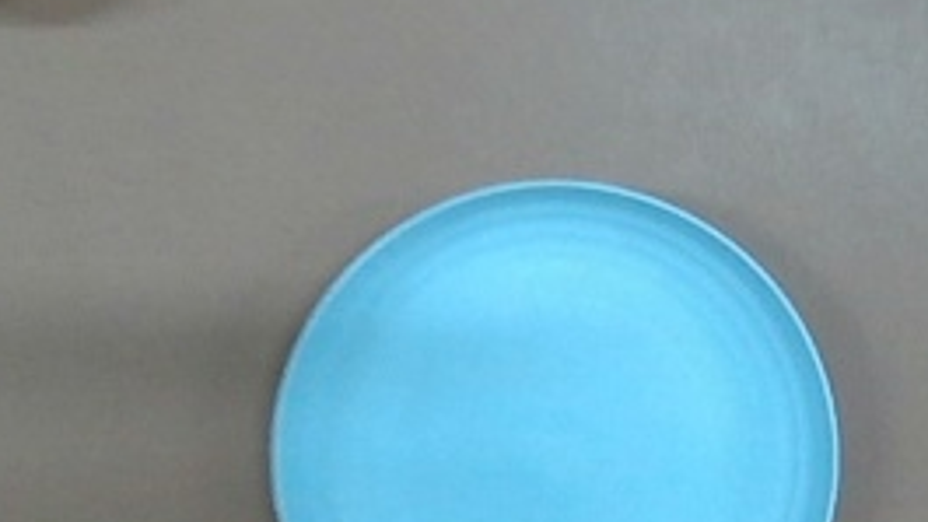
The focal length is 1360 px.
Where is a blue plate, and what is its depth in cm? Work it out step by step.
Position in the image: (555, 436)
Edge pixels: (274, 458), (835, 458)
Size in the image = 835 - 274 = 561 px
Real size ~ 20.1 cm
Distance from the camera = focal length * real size / size in the image = 1360 * 20.1 / 561 = 48.7 cm
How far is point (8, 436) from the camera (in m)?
0.501
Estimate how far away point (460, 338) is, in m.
0.486
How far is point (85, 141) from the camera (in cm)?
47.8
